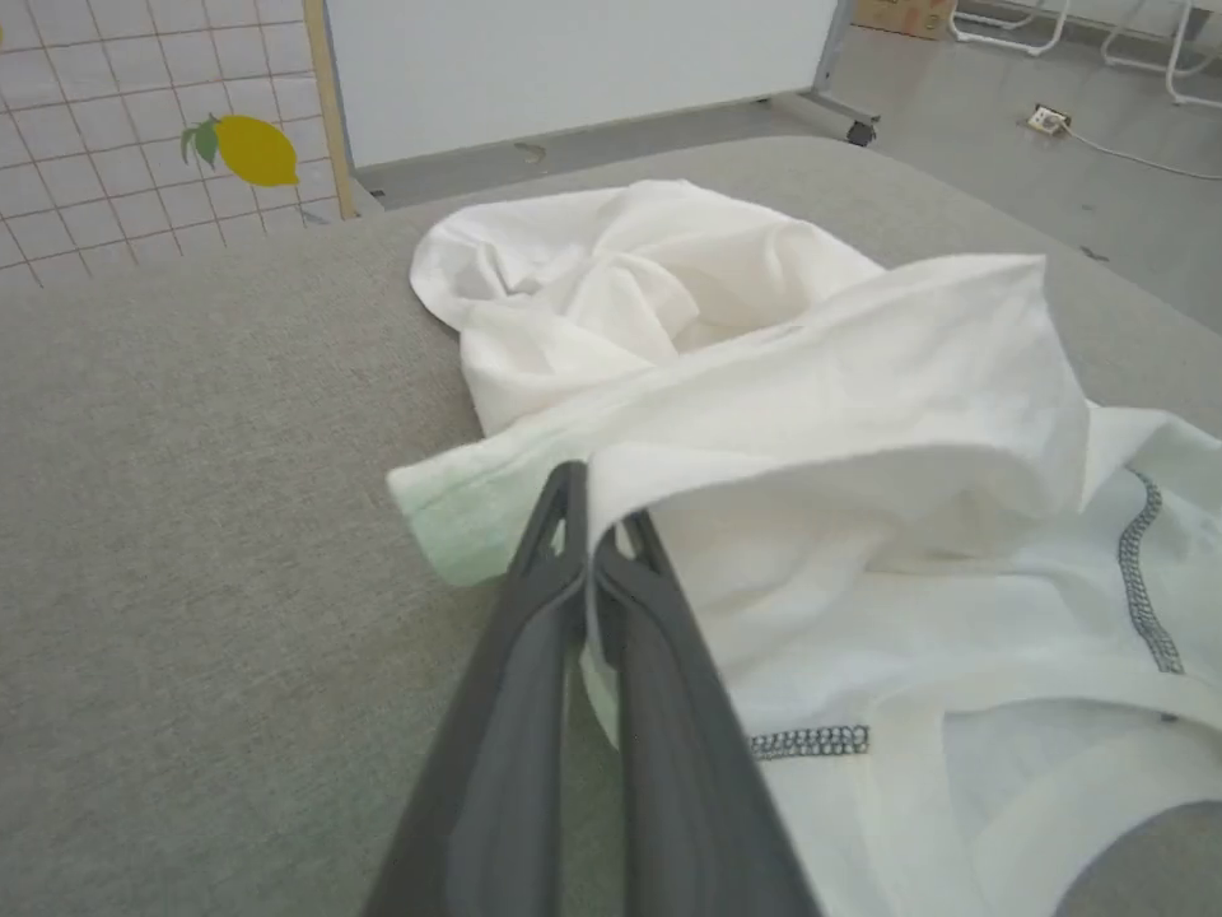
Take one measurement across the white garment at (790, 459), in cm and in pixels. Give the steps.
True size ~ 32.5 cm
Opposite edges: (500, 204), (1180, 803)
Size in pixels = sqrt((1180 - 500)**2 + (803 - 204)**2) = 906 px
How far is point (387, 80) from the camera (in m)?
0.928
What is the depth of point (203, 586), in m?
0.166
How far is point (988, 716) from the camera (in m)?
0.173
